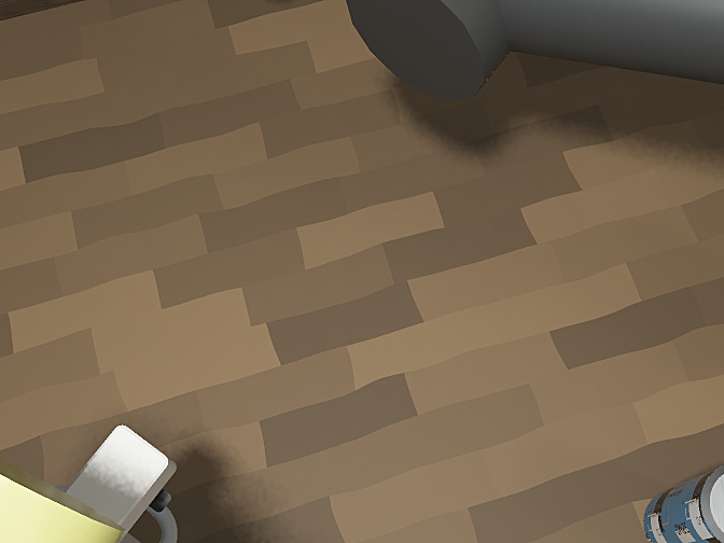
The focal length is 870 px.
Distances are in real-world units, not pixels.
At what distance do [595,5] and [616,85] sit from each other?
42.2cm

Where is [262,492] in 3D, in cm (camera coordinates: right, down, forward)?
(-7.5, 16.7, 66.0)

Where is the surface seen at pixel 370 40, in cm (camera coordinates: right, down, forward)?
(0.4, -12.2, 46.1)

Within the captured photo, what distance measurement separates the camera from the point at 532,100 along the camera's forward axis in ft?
2.558

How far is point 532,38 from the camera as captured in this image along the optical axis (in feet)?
1.350

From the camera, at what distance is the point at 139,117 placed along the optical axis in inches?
30.77

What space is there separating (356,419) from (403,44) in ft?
1.084

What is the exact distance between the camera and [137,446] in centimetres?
39.8

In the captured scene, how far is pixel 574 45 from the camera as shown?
40.3cm

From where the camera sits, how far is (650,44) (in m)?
0.381

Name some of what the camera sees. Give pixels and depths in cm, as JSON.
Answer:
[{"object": "can", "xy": [720, 509], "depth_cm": 51.8}]

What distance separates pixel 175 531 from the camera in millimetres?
556

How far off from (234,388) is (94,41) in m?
0.360

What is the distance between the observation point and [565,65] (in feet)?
2.600
